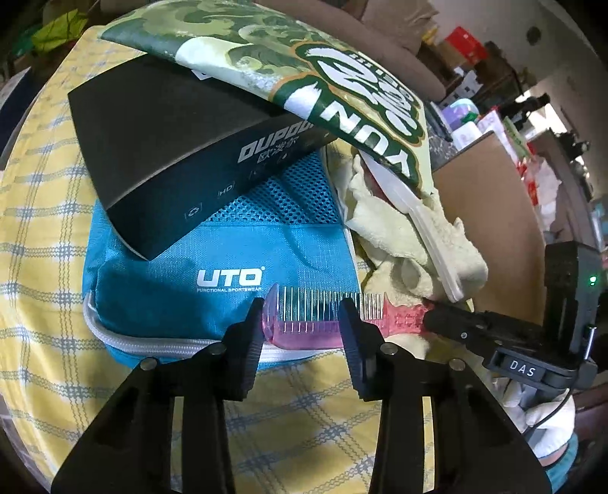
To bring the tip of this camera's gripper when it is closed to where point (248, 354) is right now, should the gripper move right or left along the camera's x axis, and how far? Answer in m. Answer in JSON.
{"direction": "left", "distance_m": 0.019}

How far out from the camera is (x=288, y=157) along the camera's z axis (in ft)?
0.482

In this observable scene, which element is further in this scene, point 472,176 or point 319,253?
point 472,176

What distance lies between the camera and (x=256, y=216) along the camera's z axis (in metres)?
0.146

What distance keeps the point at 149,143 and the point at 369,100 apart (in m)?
0.099

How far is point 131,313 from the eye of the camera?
9.2 centimetres

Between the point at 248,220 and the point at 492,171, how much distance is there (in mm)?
313

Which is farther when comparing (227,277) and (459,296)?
(459,296)

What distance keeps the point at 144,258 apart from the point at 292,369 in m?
0.113

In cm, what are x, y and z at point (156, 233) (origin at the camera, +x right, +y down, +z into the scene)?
(-6.9, -0.6, 9.6)

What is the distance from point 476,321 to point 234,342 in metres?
0.176

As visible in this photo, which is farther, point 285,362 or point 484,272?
point 484,272

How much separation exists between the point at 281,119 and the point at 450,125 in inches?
28.90

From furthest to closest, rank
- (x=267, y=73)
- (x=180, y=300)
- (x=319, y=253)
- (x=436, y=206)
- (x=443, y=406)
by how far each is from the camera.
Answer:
1. (x=436, y=206)
2. (x=319, y=253)
3. (x=180, y=300)
4. (x=267, y=73)
5. (x=443, y=406)

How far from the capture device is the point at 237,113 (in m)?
0.081

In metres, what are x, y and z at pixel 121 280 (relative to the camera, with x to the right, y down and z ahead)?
(-0.094, 0.018, 0.095)

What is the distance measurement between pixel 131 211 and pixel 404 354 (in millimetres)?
111

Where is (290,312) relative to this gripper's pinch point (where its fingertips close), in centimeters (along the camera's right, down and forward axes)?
(-0.7, 0.3, 0.0)

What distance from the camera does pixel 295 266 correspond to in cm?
14.2

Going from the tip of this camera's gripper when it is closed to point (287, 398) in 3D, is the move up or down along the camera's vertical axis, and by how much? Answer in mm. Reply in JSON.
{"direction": "down", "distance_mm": 60}

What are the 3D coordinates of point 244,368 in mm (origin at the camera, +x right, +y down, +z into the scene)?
(-20, 41, 70)

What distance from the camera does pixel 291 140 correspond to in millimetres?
124

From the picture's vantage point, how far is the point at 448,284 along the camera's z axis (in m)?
0.164

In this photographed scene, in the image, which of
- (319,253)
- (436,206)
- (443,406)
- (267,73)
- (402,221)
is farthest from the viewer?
(436,206)

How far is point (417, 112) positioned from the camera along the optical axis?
0.123 meters

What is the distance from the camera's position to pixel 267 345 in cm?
12.6

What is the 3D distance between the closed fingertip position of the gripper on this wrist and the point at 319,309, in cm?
1.1
